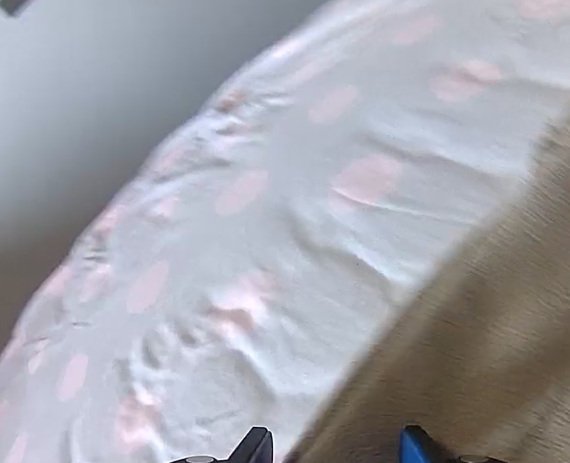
Operator: What depth does the camera see the surface at (334, 265) at, in meters? Use a full sentence.
Robot: The estimated depth of the surface at (334, 265) from the camera is 0.38 m.
Operator: Judge whether the surface at (425, 56) lies more than 0.67 m away from the camera.
Robot: No.
Operator: depth of the surface at (8, 213)
In meters, please. Use a full sentence.
Robot: The surface at (8, 213) sits 1.50 m from the camera.
Operator: Find the distance between the surface at (135, 214) and the surface at (1, 64). In meters, please. Use a full sentence.
Robot: The distance from the surface at (135, 214) to the surface at (1, 64) is 1.03 m.
Operator: Identify whichever of the surface at (5, 258) and the surface at (135, 214) lies farther from the camera. Use a full sentence.
Robot: Between the surface at (5, 258) and the surface at (135, 214), the greater distance from the camera belongs to the surface at (5, 258).
Operator: I need to know which of the surface at (245, 52) and the surface at (1, 64) is farther from the camera. Use a full sentence.
Robot: Measured from the camera, the farther of the surface at (245, 52) and the surface at (1, 64) is the surface at (245, 52).
Operator: Please give distance of the surface at (334, 265) from the surface at (5, 258). In meters, please. Use a full sentence.
Robot: The surface at (334, 265) and the surface at (5, 258) are 1.52 m apart.
